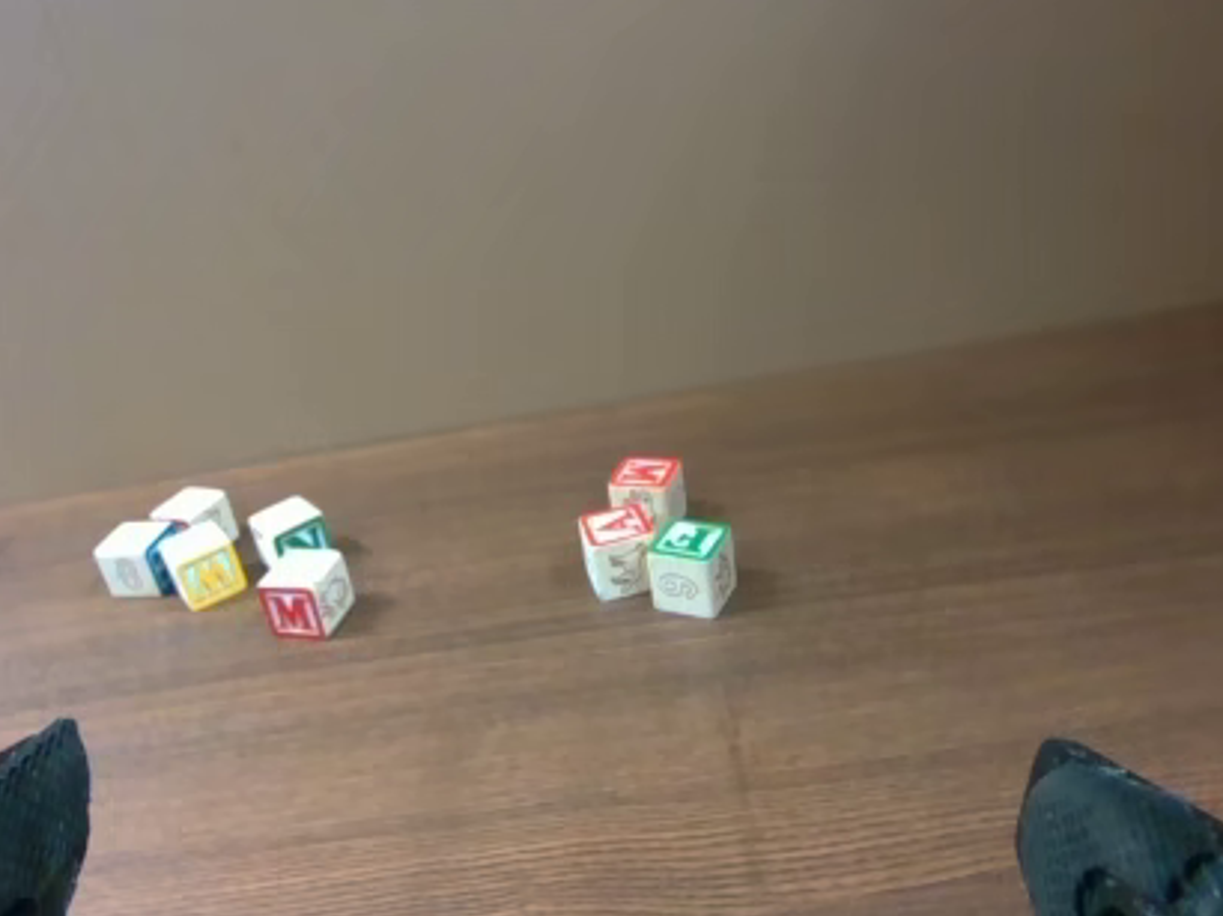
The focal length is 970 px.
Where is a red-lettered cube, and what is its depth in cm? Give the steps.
Location: (308, 595)
Edges: (261, 593), (353, 593)
Size in pixels = 353 - 261 = 92 px
Actual size ≈ 4.2 cm
Depth = focal length × actual size / size in pixels = 970 × 4.2 / 92 = 44.3 cm
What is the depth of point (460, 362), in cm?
63.1
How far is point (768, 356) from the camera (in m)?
0.642
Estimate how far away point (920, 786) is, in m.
0.321
